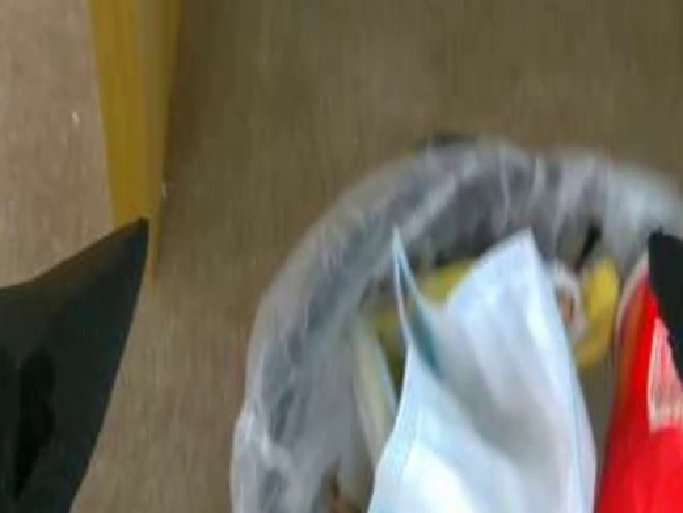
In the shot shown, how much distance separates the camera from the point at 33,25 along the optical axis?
570 mm

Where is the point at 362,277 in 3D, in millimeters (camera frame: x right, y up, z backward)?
(8, -6, -232)

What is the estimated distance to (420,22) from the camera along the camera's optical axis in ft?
2.194

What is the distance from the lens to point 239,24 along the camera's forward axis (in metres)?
0.619

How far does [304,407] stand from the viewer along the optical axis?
0.212 m

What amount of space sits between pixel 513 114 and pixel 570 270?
39.8 centimetres

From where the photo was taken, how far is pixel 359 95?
614mm

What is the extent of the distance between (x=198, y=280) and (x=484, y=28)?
1.236ft

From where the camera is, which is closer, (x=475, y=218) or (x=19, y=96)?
(x=475, y=218)

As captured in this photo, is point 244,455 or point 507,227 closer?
point 244,455

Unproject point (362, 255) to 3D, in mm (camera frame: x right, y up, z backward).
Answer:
(8, 0, -232)

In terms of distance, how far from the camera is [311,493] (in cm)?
20.7

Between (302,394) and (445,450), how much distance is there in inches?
1.92

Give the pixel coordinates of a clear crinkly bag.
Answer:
(296, 335)

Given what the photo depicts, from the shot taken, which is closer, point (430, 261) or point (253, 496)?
point (253, 496)

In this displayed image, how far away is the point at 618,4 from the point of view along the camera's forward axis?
747 millimetres

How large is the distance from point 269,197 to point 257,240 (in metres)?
0.035

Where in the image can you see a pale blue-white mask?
(493,466)

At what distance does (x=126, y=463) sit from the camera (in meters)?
0.443
